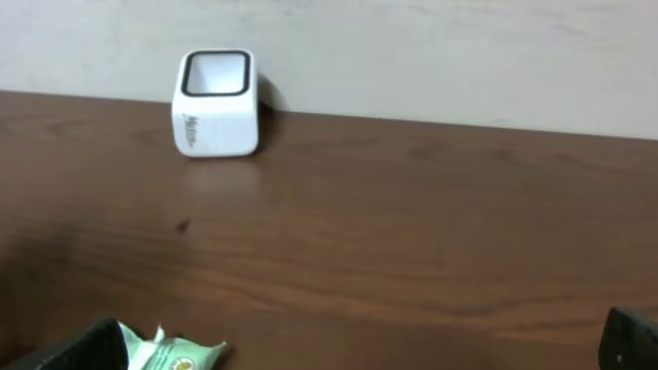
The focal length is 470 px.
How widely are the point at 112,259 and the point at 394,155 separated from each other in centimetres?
29.9

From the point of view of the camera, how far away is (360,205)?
44.2cm

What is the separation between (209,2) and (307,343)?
17.72 inches

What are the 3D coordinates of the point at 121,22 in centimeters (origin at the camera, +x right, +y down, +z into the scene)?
(-26.7, -21.0, 62.0)

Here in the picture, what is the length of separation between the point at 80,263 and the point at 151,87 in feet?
1.141

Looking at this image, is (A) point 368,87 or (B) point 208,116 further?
(A) point 368,87

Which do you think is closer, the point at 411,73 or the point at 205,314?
the point at 205,314

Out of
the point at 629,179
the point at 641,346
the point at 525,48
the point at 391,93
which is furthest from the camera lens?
the point at 391,93

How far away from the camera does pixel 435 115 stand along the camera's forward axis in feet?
1.978

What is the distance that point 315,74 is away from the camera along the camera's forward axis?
0.606 meters

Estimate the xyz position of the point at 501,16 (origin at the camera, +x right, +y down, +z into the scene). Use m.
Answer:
(0.199, -0.194, 0.529)

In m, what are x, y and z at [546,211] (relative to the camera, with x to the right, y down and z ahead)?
(0.205, 0.024, 0.431)

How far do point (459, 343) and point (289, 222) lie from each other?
181 millimetres

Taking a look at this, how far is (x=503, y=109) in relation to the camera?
1.907 feet

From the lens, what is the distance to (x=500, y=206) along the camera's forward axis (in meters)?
0.438

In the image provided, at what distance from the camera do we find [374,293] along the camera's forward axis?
0.341 meters

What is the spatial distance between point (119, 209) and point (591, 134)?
0.547 metres

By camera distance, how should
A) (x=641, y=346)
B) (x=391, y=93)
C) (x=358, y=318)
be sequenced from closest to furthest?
(x=641, y=346), (x=358, y=318), (x=391, y=93)

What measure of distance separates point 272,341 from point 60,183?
0.994ft

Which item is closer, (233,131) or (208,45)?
(233,131)

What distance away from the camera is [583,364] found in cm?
28.5

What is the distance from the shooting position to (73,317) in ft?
1.073

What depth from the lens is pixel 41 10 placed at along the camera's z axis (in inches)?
24.91
